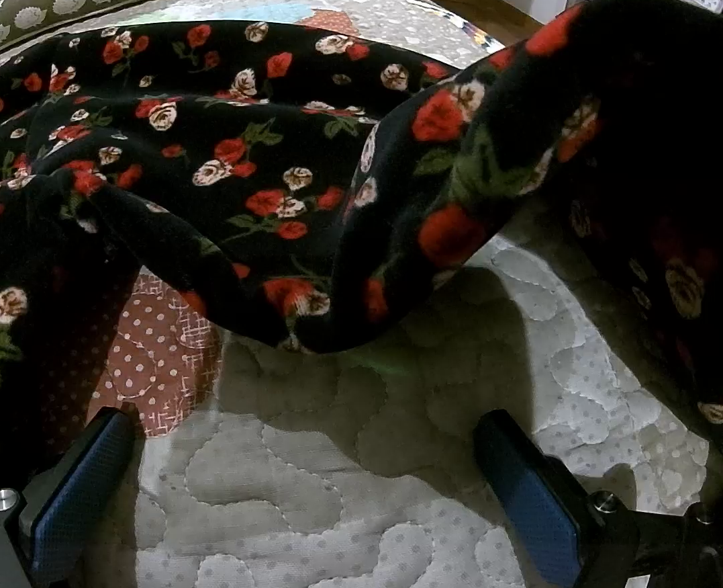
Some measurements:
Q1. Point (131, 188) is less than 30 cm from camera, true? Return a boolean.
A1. true

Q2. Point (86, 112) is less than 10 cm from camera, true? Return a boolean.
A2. false

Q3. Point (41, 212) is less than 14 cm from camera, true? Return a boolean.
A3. true

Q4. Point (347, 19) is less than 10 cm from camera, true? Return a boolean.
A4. false

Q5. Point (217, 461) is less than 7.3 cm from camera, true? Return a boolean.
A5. false

